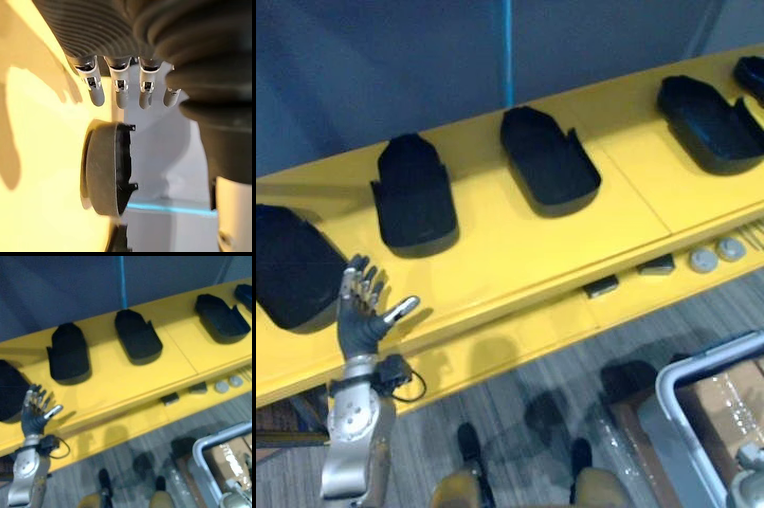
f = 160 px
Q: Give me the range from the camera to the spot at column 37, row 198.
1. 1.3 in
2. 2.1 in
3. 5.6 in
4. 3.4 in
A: 3
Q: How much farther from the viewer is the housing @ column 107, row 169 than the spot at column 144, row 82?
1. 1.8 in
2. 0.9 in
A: 1
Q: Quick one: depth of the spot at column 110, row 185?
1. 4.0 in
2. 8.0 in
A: 2
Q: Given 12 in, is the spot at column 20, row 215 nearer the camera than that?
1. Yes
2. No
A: 1
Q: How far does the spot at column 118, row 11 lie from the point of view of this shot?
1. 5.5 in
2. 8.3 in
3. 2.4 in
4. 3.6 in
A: 3
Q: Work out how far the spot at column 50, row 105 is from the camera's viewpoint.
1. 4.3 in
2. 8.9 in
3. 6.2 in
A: 3
